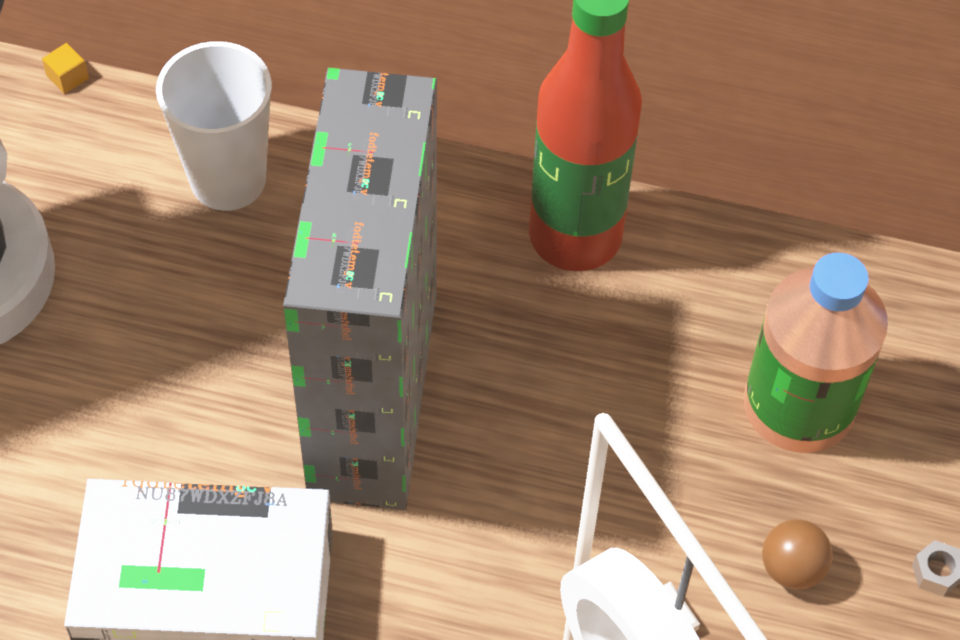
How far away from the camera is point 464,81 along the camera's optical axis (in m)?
1.62

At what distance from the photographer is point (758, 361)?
1.17 m

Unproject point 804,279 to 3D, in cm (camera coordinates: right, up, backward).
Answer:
(18.2, 2.3, -112.6)

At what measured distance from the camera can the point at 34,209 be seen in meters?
1.24

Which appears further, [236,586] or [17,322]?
[17,322]

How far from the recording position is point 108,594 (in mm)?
1092

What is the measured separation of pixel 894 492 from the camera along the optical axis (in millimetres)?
1192

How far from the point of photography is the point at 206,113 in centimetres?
127.6

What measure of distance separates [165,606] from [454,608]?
16.7cm

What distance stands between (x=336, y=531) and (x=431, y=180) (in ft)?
0.71

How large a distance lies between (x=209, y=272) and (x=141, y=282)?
0.140ft

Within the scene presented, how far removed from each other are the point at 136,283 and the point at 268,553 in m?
0.23

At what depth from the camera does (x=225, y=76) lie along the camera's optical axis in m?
1.25

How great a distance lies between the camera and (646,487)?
2.791ft

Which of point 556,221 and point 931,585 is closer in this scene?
point 931,585

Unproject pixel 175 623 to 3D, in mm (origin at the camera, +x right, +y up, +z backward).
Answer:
(-164, -164, -1084)

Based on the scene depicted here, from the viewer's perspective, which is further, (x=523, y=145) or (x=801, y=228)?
(x=523, y=145)
